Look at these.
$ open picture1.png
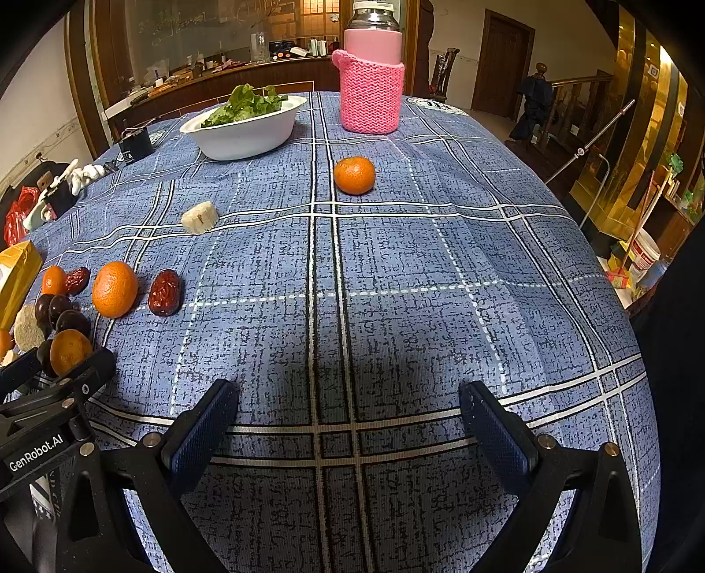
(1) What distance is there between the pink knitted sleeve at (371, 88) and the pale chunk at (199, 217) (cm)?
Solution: 24.0
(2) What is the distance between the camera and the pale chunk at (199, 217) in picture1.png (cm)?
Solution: 17.0
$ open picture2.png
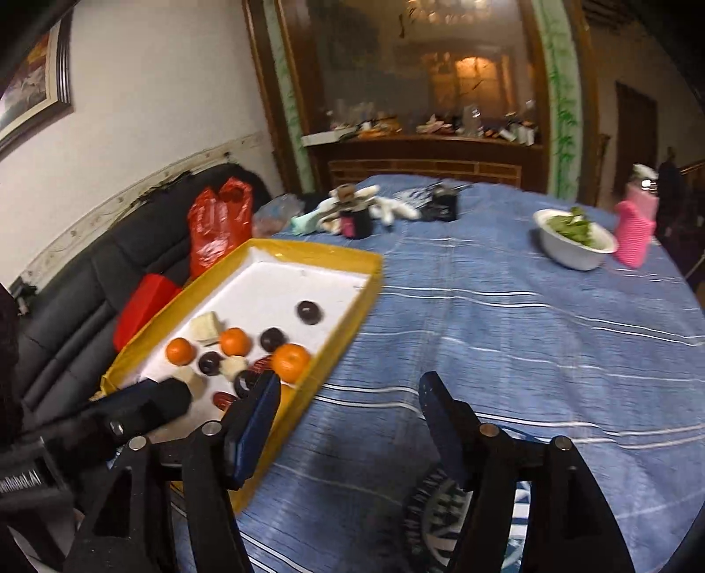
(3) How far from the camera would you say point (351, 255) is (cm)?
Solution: 34.5
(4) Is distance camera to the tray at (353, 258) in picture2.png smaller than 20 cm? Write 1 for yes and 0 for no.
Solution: 0
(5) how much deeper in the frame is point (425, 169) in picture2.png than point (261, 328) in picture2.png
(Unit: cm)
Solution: 80.0
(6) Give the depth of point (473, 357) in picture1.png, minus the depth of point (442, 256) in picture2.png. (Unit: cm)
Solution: -24.7
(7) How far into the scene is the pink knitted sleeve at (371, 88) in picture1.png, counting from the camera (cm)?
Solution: 23.9
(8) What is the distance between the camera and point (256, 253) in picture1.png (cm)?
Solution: 16.3
